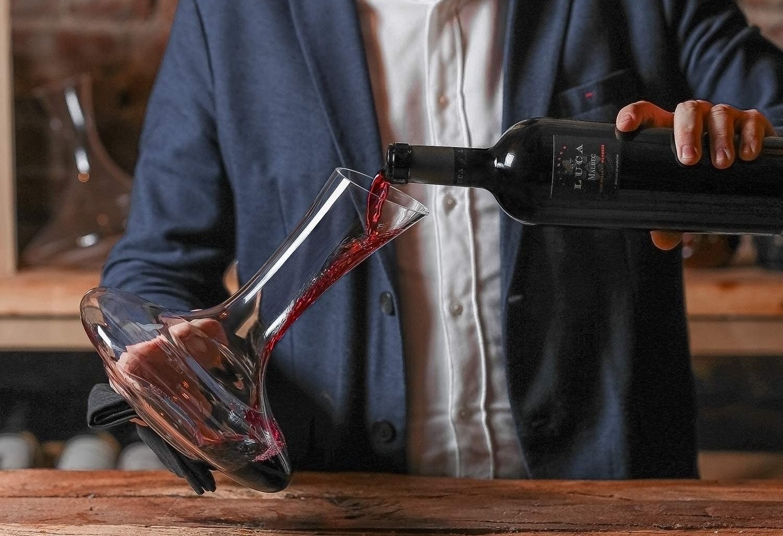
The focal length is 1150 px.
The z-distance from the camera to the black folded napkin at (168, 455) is 886mm.
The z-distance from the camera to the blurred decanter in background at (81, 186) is 1334mm.
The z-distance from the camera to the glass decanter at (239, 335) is 864mm.
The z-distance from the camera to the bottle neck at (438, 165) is 834mm.
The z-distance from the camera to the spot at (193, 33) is 1124mm.
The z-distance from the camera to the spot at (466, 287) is 1110mm.
